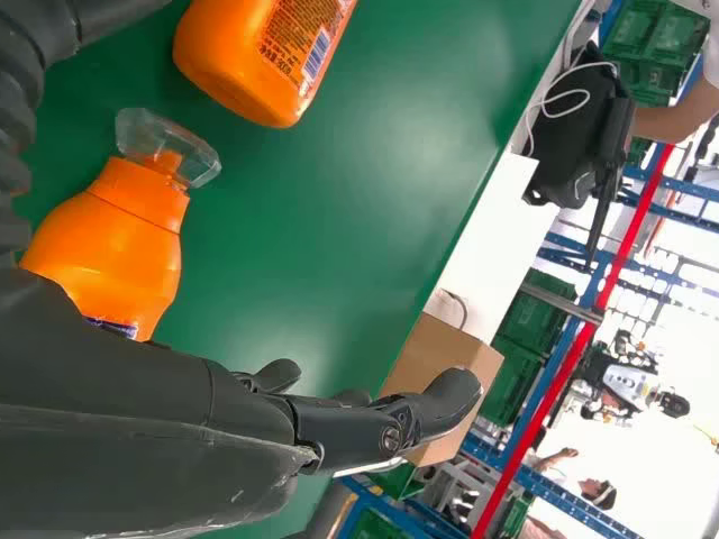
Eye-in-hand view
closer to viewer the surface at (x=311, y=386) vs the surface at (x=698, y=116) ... surface at (x=311, y=386)
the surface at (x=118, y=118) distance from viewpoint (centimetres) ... 26.4
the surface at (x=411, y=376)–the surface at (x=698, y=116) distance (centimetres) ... 83.2
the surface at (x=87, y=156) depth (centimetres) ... 26.8
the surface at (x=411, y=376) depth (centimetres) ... 69.1
